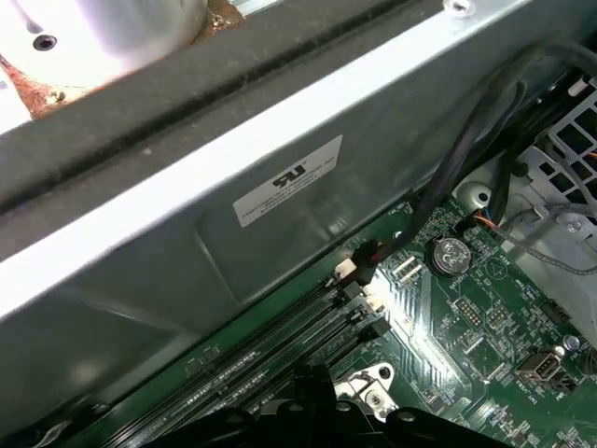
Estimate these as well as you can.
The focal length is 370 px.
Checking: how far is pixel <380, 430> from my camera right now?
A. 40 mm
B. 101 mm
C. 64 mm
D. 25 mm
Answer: B
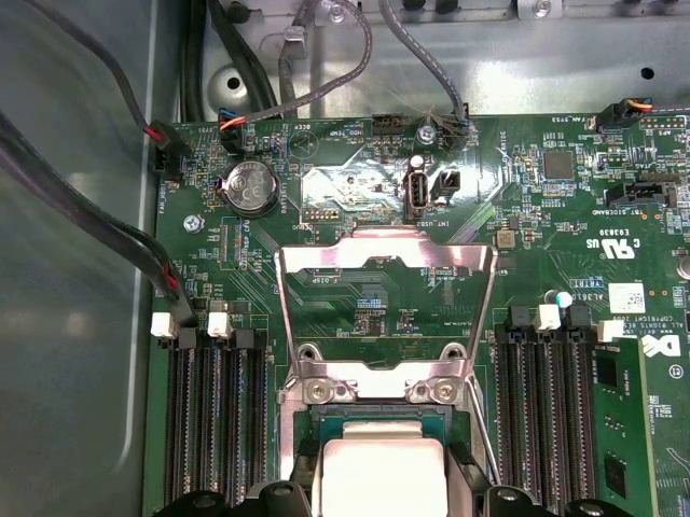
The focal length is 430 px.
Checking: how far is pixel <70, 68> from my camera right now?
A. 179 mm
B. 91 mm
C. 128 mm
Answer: C
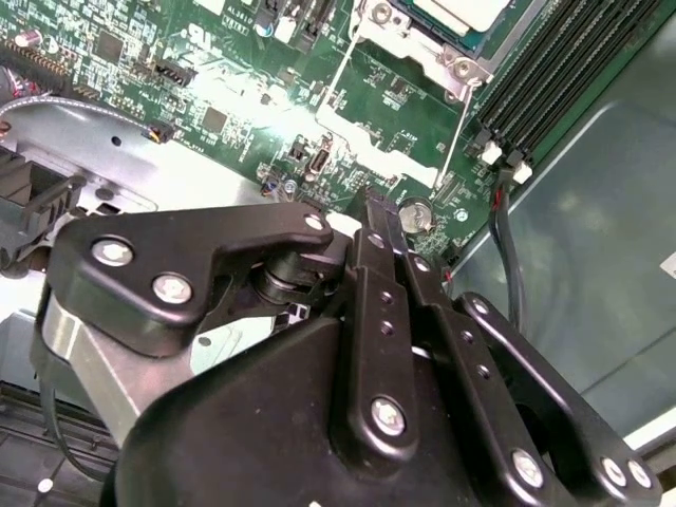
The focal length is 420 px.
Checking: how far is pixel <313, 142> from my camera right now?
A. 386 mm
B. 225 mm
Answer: B
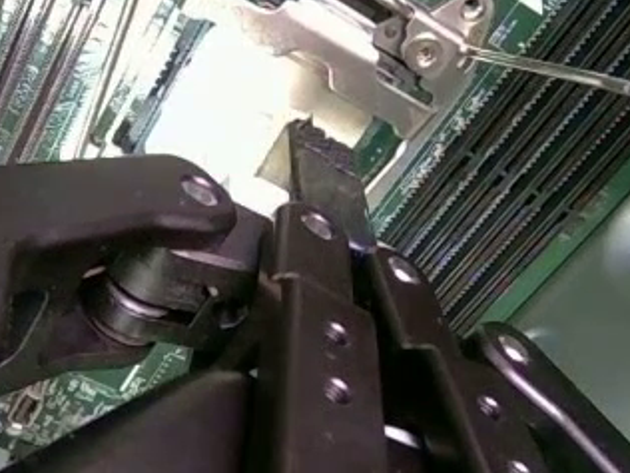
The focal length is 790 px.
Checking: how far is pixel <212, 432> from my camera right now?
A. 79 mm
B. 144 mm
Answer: A
